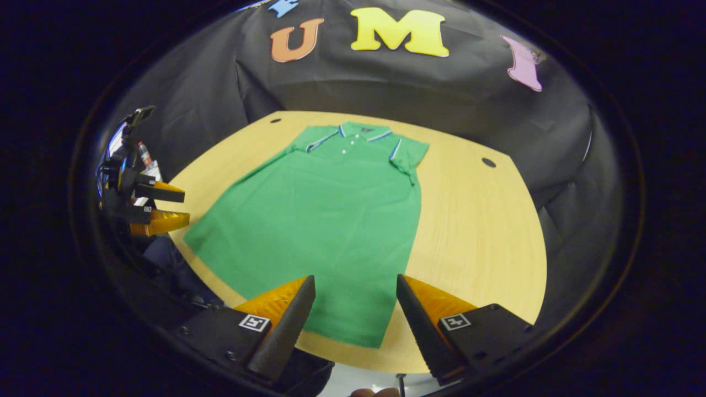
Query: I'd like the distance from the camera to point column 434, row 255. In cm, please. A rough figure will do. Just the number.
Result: 24
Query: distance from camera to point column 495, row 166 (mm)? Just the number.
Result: 426
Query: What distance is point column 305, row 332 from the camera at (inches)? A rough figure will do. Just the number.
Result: 6
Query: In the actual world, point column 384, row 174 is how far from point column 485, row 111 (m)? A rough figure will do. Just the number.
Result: 0.50
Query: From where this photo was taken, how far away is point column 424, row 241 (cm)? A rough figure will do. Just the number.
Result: 26
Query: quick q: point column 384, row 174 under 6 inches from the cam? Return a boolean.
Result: false
